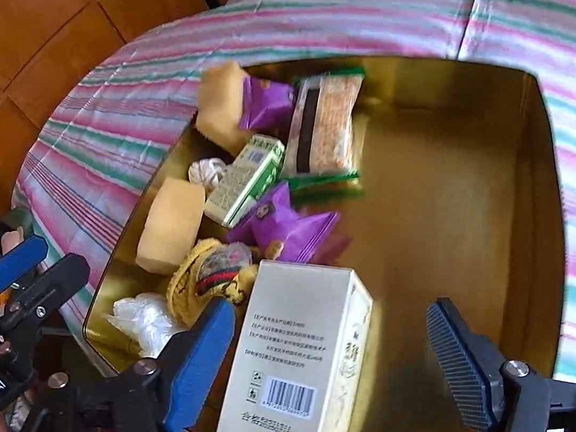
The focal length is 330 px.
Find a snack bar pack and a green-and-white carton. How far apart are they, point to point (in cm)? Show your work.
Snack bar pack: at (327, 126), depth ≈ 23.2 cm
Green-and-white carton: at (248, 179), depth ≈ 22.3 cm
Difference across the image ≈ 6.8 cm
Depth difference = 23.2 - 22.3 = 0.9 cm
Distance = √(difference across the image² + depth difference²) = √(6.8² + 0.9²) = 6.9 cm
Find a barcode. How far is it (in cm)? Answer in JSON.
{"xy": [289, 397], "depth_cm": 12.5}
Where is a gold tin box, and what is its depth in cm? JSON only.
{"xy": [534, 182], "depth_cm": 19.3}
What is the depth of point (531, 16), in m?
0.298
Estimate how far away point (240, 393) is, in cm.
13.1
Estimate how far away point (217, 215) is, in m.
0.218
